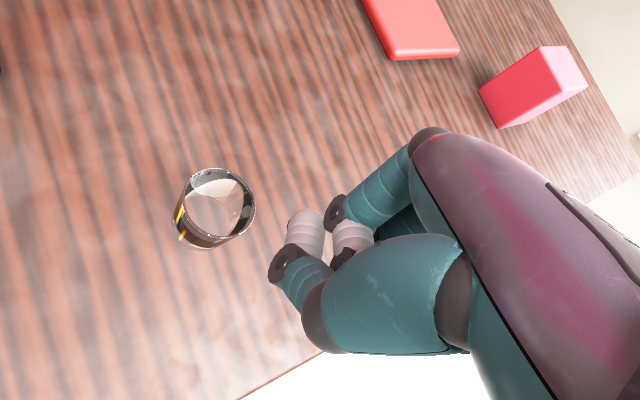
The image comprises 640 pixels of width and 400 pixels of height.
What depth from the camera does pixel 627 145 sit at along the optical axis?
1081mm

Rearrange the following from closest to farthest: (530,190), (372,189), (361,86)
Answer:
(530,190), (372,189), (361,86)

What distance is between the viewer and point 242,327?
16.73 inches

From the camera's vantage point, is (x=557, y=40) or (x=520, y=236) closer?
(x=520, y=236)

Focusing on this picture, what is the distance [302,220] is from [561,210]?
0.098m

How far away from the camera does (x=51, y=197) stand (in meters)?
0.380

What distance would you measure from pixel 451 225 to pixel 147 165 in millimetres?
390

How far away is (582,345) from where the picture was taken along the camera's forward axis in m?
0.069

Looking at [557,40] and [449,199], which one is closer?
[449,199]

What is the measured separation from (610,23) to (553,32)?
94.7cm

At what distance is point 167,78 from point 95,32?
3.22 inches

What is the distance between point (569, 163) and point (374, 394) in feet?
3.249

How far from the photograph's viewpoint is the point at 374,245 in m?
0.114

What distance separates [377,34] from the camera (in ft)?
2.293

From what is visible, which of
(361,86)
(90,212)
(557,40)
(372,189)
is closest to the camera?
(372,189)

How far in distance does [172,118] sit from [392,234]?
1.196 ft

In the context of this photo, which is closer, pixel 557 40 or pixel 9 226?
pixel 9 226

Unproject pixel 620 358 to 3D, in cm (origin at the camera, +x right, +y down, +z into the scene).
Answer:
(4.5, 2.4, 6.6)

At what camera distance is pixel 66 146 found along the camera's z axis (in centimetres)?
40.2

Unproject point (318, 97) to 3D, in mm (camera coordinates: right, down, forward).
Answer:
(-2, -138, 591)

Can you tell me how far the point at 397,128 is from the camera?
0.653 meters

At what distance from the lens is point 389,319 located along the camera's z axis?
10.1 centimetres

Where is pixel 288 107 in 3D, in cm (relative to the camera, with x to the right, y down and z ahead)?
(-4.0, -11.7, 55.7)
